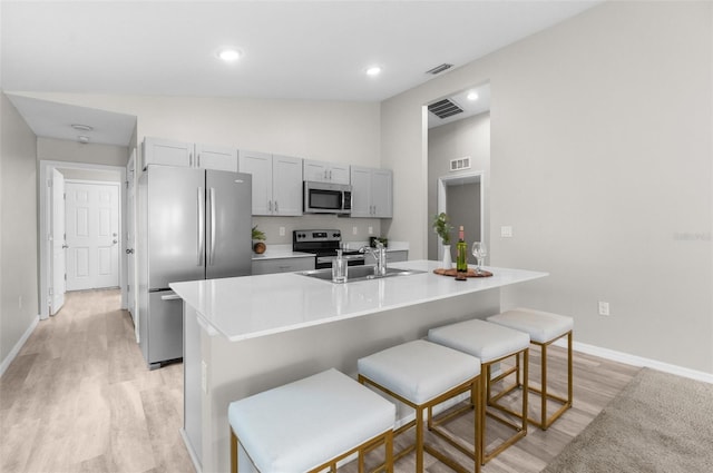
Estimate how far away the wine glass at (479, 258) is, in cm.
224.0
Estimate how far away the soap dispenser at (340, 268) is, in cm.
194.7
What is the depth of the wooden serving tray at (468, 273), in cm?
222.9
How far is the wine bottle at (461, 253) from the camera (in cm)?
216.0
